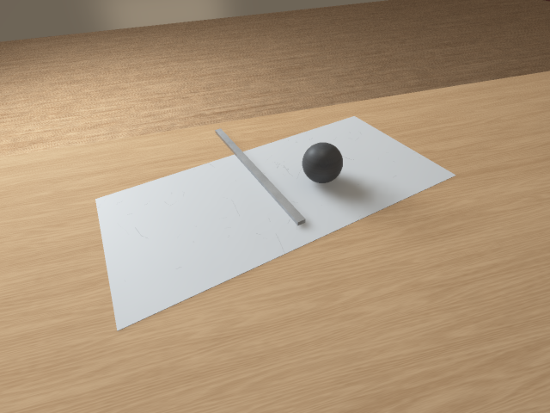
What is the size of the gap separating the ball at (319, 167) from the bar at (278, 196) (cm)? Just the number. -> 4.4
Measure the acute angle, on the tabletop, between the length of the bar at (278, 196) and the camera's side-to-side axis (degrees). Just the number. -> 61
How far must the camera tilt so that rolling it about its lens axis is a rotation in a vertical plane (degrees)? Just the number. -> 42
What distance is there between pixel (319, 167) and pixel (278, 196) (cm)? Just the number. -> 6.7
